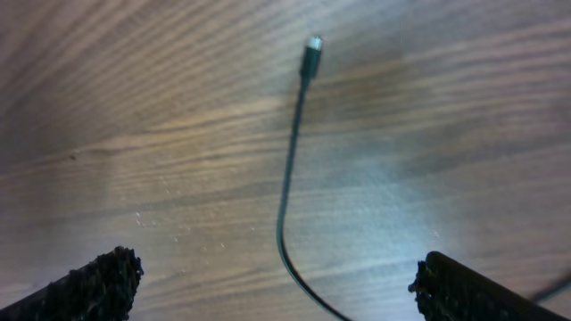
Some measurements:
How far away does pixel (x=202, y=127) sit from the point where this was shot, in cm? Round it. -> 25
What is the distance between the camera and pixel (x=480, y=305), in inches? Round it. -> 3
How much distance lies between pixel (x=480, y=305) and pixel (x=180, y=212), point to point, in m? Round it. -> 0.27
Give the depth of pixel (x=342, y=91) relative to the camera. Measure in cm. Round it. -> 21
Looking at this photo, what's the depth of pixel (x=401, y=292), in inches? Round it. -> 10
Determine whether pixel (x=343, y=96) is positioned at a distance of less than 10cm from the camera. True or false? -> false
